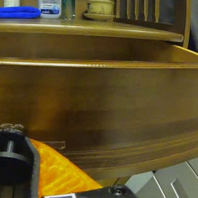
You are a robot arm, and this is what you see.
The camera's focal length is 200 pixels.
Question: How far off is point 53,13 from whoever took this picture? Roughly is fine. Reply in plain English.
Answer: Along the camera's viewing axis, point 53,13 is 18 in out.

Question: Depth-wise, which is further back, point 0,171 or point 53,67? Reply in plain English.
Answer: Between point 0,171 and point 53,67, the more distant from the lens is point 53,67.

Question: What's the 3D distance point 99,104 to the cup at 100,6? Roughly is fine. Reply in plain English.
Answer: In the real scene, point 99,104 and the cup at 100,6 are separated by 17 in, point to point.

